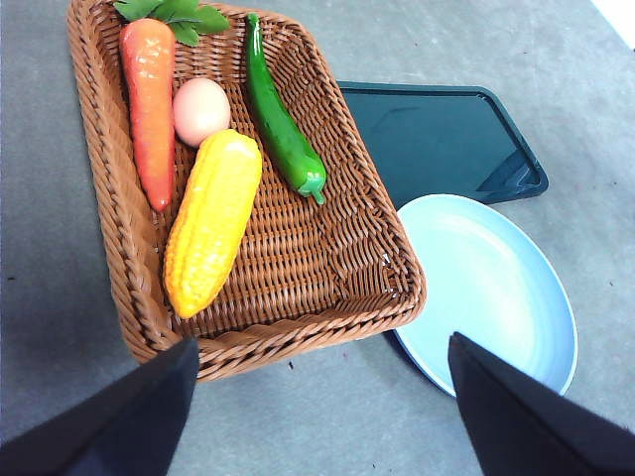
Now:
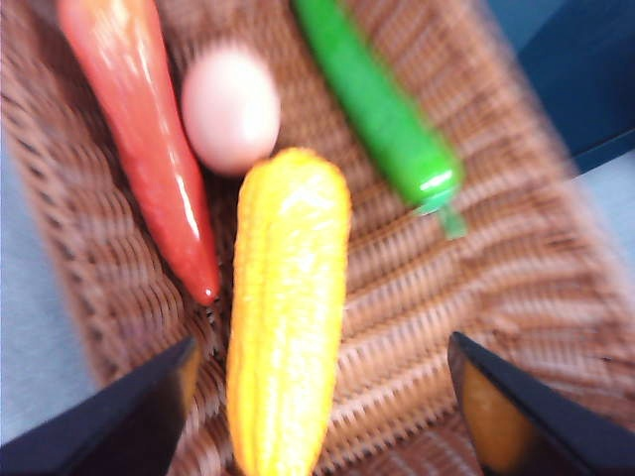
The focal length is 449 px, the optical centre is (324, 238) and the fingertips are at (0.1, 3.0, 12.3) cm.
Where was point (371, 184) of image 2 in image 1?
[277, 182]
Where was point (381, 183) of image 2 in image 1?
[282, 183]
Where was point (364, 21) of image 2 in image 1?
[286, 100]
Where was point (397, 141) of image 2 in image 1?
[294, 152]
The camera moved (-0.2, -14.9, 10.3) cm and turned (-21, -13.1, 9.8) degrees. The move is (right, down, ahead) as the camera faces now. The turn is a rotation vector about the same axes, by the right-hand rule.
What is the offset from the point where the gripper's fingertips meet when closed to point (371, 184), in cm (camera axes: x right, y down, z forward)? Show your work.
In image 1: (277, 182)
Lens distortion: small
With the camera's turn undone = (277, 182) rotated by (21, 13.1, -9.8) degrees = (356, -1)
Shift in y = -1 − 184 = -185 px
Pixels from centre = -1 − 238 = -239 px
Depth = (focal length × move down − pixels from centre × move ahead) ÷ shift = (449 × (-14.9) − (-239) × 10.3) ÷ (-185) = (-6690.1 − (-2461.7)) ÷ (-185) = -4228.4 ÷ (-185) = 22.9 cm
Right of the camera = (x − centre x) × depth ÷ focal length = (371 − 324) × 22.9 ÷ 449 = 2.4 cm
Down from the camera = (y − centre y) × depth ÷ focal length = (184 − 238) × 22.9 ÷ 449 = -2.8 cm
Offset = (right, down, depth) − fingertips = (2.4, -2.8, 22.9) − (0.1, 3.0, 12.3) = (2.3, -5.8, 10.6) cm
Between the fingers? no
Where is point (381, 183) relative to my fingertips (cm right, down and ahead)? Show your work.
In image 1: (282, 183)
Lens distortion: small
With the camera's turn undone = (282, 183) rotated by (21, 13.1, -9.8) degrees = (362, -1)
Shift in y = -1 − 183 = -184 px
Pixels from centre = -1 − 238 = -239 px
Depth = (focal length × move down − pixels from centre × move ahead) ÷ shift = (449 × (-14.9) − (-239) × 10.3) ÷ (-184) = (-6690.1 − (-2461.7)) ÷ (-184) = -4228.4 ÷ (-184) = 23.0 cm
Right of the camera = (x − centre x) × depth ÷ focal length = (381 − 324) × 23.0 ÷ 449 = 2.9 cm
Down from the camera = (y − centre y) × depth ÷ focal length = (183 − 238) × 23.0 ÷ 449 = -2.8 cm
Offset = (right, down, depth) − fingertips = (2.9, -2.8, 23.0) − (0.1, 3.0, 12.3) = (2.8, -5.8, 10.7) cm
Between the fingers? no
